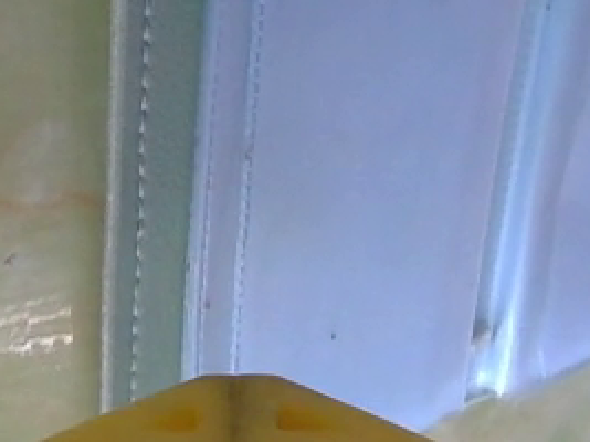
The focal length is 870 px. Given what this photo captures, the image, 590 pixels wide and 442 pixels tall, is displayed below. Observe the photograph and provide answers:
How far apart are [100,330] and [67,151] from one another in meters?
0.028

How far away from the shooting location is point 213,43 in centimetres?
10.8

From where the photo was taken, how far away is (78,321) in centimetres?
12.2

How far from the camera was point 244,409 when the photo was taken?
0.084 m

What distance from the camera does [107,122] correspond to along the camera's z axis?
112 millimetres

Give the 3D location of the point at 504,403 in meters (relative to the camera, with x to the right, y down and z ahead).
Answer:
(0.045, 0.039, 0.199)

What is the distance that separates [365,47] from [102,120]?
0.038 meters

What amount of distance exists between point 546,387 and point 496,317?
4.8 centimetres

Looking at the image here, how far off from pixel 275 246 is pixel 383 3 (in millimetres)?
38

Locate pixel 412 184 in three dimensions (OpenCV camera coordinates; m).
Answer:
(0.018, -0.006, 0.139)

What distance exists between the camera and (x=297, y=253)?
0.130 metres

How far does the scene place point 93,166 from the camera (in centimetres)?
11.4

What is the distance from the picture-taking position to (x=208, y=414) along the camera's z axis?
8.4cm

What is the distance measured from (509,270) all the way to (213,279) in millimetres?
65

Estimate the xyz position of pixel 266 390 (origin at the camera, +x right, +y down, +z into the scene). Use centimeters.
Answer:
(-0.3, 1.6, 8.9)

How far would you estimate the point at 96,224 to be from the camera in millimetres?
118

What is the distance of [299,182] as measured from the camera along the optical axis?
0.124 metres
